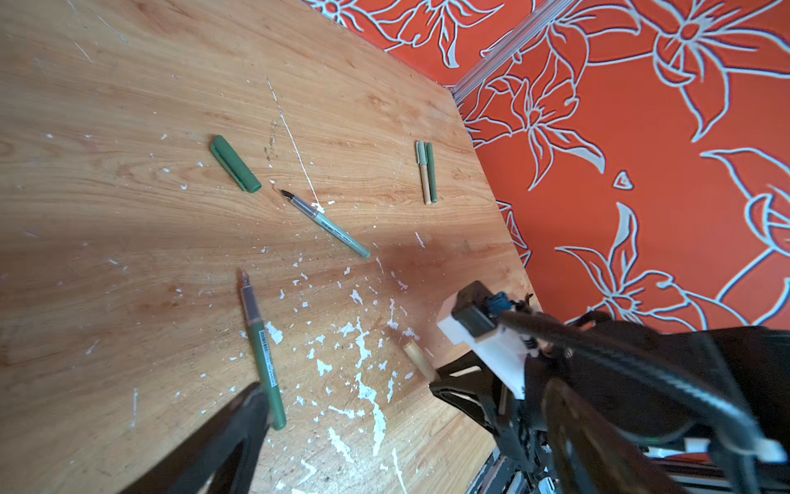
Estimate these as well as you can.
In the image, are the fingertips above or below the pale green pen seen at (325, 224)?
Below
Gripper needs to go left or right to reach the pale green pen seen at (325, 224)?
Left
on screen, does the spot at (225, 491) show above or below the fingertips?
Below
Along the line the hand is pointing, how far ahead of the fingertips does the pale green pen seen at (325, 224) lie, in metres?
~0.228 metres
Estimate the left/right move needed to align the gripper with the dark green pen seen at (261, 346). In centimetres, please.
Left 11.3 centimetres
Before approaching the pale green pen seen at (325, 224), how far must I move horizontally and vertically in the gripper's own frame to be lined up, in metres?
Left 0.085 metres / down 0.041 metres
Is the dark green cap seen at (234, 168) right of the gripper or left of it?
Left
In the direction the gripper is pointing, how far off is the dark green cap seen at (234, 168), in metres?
~0.206 metres
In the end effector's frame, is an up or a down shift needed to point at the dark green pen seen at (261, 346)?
Down
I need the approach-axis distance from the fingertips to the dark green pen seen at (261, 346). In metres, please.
~0.102 metres
